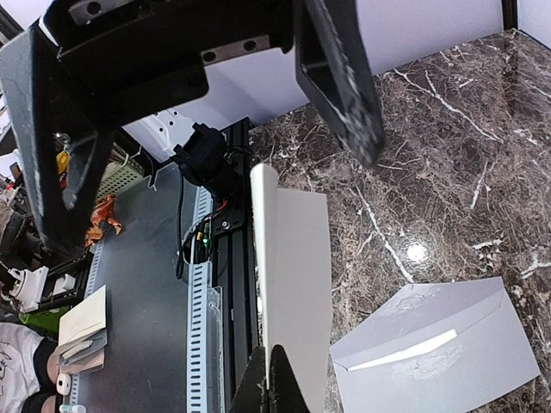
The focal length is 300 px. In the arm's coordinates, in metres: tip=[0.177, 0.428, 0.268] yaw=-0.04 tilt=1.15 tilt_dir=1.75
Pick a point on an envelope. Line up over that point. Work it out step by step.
Envelope: pixel (444, 348)
Going straight down, the gripper lands at: (370, 379)
Error right in the picture ≈ 0.087 m
Error up in the picture ≈ 0.018 m
Picture right, in the arm's axes = (cos(yaw), sin(yaw)) = (cos(-0.04), sin(-0.04)) = (0.999, -0.040)
Picture up, in the arm's axes = (-sin(yaw), cos(yaw)) = (0.040, 0.999)
Move = error right × picture right + error up × picture up = 0.087 × (0.999, -0.040) + 0.018 × (0.040, 0.999) = (0.088, 0.015) m
New position = tip + move = (0.177, 0.428) + (0.088, 0.015) = (0.265, 0.443) m
Length of the move = √(0.088² + 0.015²) = 0.089 m
Lined up already (within 0.02 m)? 0.089 ≥ 0.02, so no
